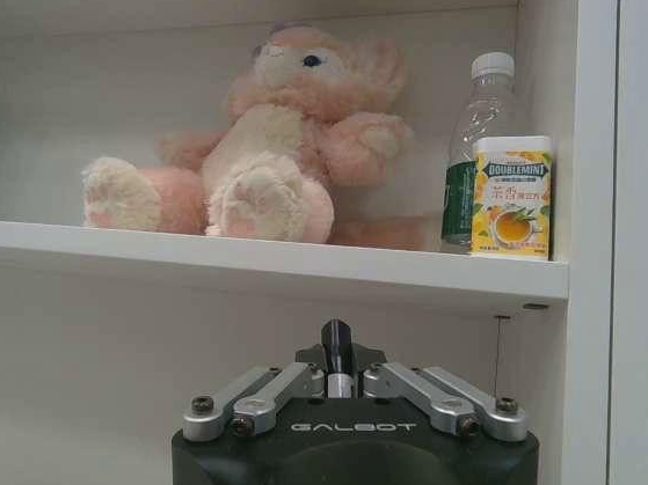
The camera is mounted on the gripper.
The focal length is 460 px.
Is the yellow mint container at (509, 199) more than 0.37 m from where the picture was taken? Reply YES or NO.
NO.
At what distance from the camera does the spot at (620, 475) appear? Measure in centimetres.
Around 20.1 cm.
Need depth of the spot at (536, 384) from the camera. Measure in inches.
10.7 in.
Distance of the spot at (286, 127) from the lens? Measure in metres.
0.407 m or so.
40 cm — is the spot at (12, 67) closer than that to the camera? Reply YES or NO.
NO.
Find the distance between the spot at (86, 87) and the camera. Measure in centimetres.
Depth: 62.7 cm.
